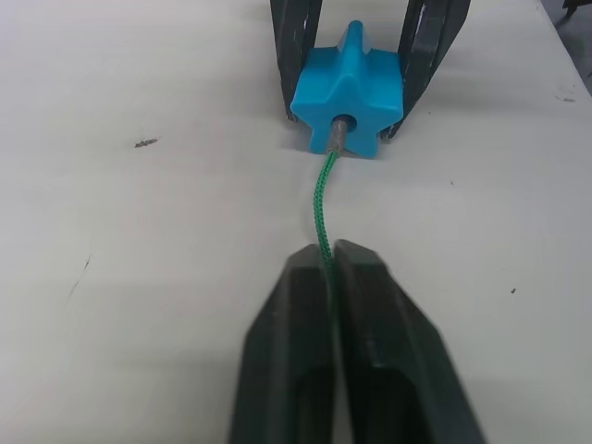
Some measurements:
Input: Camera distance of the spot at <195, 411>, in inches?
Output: 3.0 inches
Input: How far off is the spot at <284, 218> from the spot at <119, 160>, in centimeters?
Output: 6.1 centimeters
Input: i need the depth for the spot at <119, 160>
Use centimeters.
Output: 12.1 centimeters
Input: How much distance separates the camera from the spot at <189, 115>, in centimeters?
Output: 13.2 centimeters
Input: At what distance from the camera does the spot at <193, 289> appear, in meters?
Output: 0.095 meters
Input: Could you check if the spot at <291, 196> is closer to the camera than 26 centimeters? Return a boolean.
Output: true
